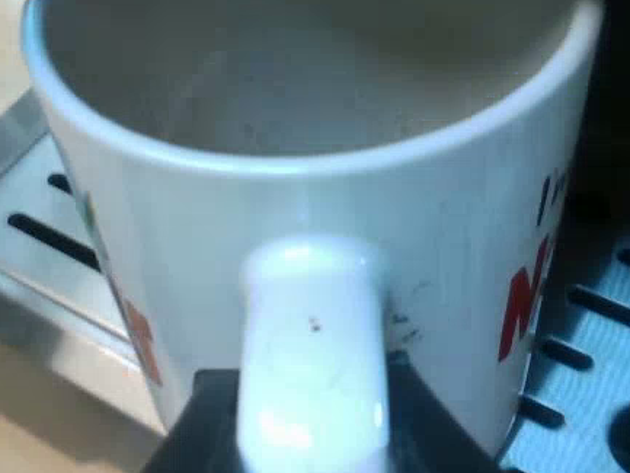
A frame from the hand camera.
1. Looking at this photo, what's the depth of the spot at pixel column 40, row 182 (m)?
0.235
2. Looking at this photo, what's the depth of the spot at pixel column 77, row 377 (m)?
0.205
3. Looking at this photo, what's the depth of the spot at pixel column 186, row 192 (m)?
0.111
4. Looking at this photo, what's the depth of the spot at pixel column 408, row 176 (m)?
0.107
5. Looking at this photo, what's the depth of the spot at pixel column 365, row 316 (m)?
0.103
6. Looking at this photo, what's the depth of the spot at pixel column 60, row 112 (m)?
0.119
